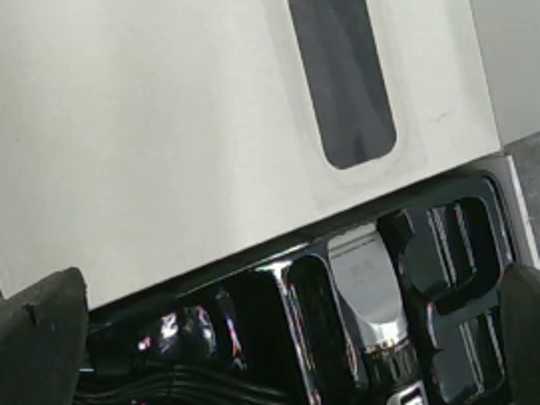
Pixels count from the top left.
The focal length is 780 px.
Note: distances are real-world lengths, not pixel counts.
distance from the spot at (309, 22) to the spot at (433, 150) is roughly 0.091 m
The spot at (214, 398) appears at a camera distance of 0.330 m.
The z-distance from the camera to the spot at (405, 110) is 0.367 m.
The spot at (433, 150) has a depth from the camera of 0.377 m.
